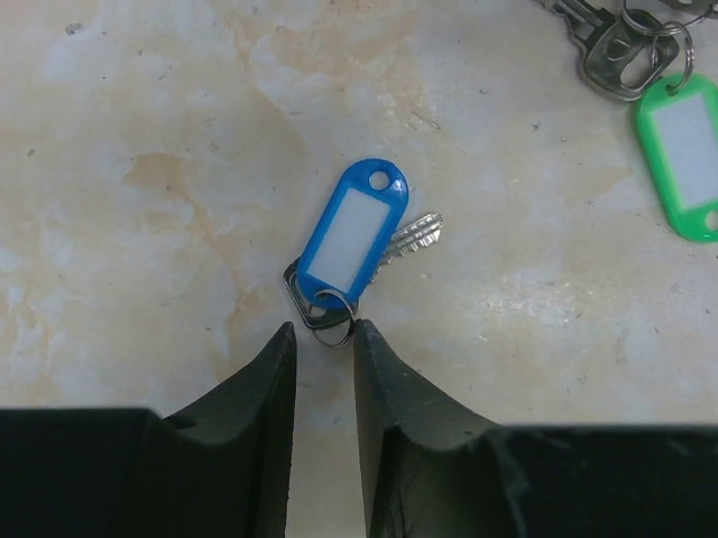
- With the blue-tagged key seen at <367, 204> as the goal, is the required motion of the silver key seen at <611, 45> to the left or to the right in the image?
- left
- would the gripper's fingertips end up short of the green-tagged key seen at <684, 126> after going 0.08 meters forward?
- no
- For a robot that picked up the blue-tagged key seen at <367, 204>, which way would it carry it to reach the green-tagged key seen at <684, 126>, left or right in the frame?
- right
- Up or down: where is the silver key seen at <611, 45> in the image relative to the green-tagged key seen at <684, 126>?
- up
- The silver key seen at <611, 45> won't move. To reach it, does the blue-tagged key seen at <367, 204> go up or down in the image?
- up
